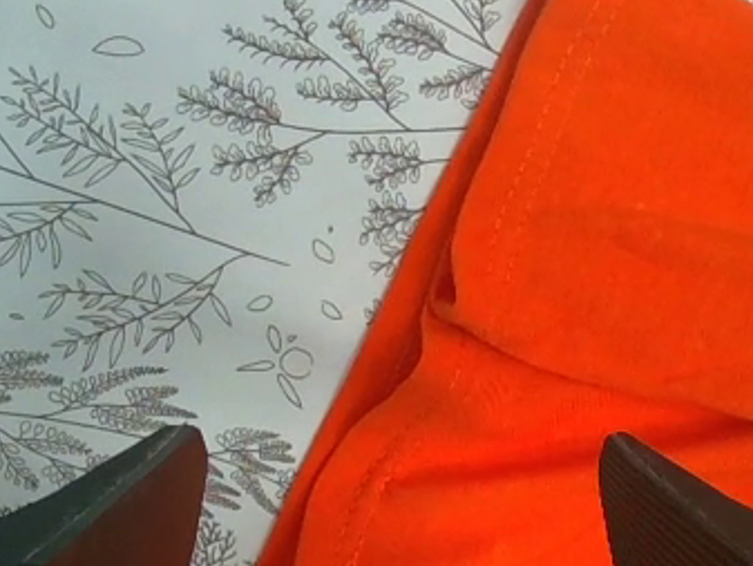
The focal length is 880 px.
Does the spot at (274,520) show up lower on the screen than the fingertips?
yes

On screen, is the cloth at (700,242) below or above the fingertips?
above

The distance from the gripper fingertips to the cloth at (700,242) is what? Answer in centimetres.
12.3 cm

